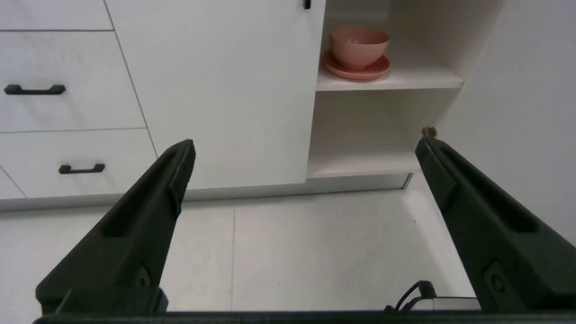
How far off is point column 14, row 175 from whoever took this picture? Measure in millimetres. 719 millimetres.
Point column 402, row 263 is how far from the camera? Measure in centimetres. 79.3 centimetres.
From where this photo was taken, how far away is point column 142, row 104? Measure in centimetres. 62.6 centimetres.
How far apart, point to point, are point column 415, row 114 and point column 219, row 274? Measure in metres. 0.729 metres.
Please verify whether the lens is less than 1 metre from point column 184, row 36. Yes.
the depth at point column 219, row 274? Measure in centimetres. 74.6 centimetres.
